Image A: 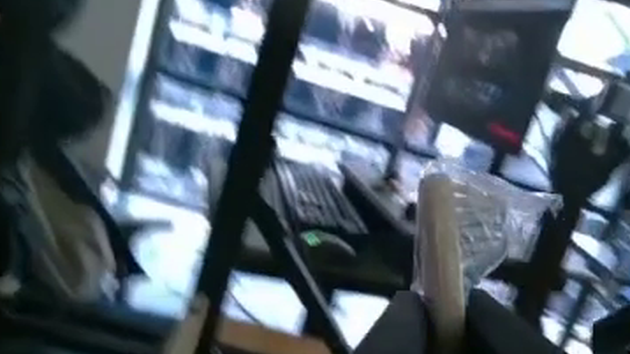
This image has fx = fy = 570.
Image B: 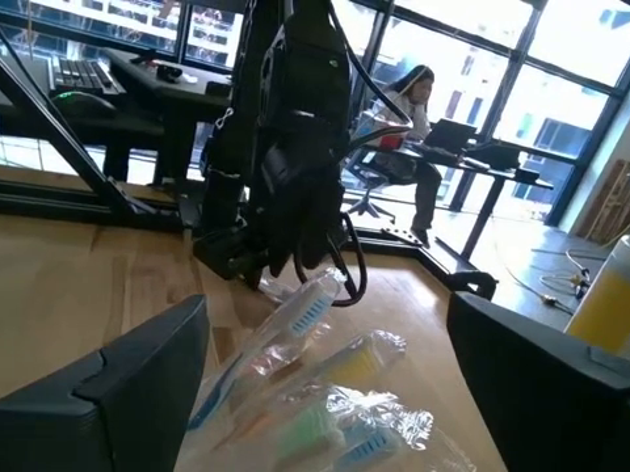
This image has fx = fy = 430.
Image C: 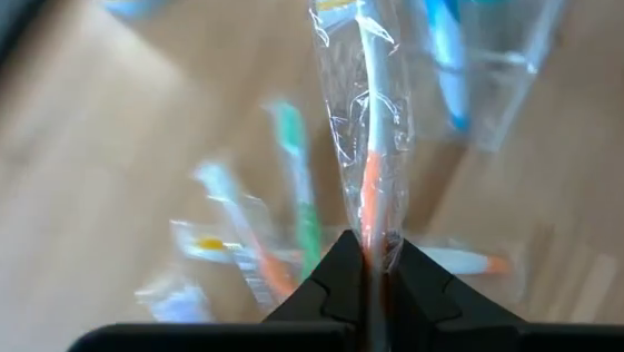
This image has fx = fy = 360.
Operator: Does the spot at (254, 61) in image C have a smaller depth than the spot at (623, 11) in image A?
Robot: Yes
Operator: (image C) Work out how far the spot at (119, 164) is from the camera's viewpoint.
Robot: 28.8 centimetres
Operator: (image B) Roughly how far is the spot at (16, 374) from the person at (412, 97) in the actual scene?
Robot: 315.3 centimetres
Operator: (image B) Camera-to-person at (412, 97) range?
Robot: 310.9 centimetres
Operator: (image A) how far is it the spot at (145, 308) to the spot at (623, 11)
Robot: 341.8 centimetres
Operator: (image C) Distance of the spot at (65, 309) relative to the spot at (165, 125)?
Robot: 15.0 centimetres
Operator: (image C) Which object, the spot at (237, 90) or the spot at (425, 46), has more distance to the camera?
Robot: The spot at (237, 90)
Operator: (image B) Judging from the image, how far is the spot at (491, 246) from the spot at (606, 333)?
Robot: 389.3 centimetres
